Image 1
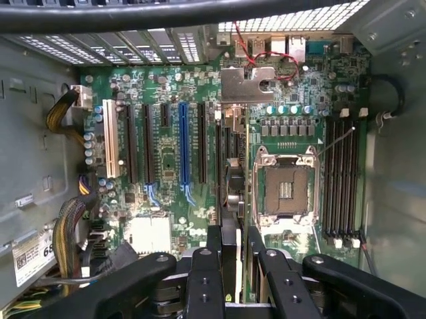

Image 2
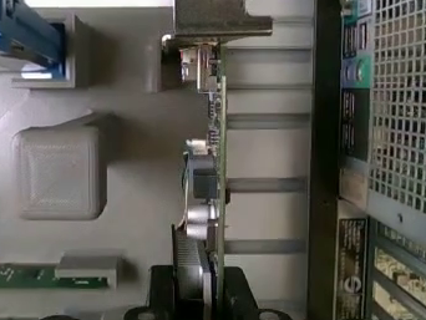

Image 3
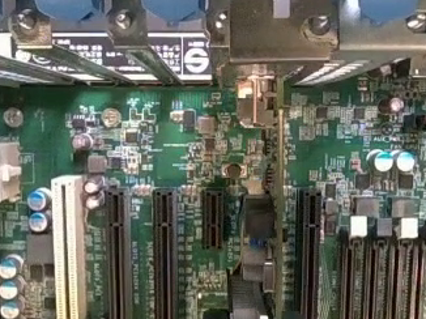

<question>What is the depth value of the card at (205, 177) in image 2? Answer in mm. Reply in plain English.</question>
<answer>The distance from the camera to the card at (205, 177) in image 2 is 149 mm.</answer>
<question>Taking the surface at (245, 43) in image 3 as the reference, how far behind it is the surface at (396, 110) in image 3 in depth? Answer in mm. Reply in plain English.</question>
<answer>Compared with the surface at (245, 43) in image 3, the surface at (396, 110) in image 3 is farther from the lens by 98 mm.</answer>
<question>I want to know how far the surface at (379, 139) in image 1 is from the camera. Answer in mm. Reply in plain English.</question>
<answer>Measured from the camera, the surface at (379, 139) in image 1 is 276 mm away.</answer>
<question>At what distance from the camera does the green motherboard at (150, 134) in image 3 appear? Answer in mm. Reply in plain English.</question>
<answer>By my estimate, the green motherboard at (150, 134) in image 3 is 220 mm from the camera.</answer>
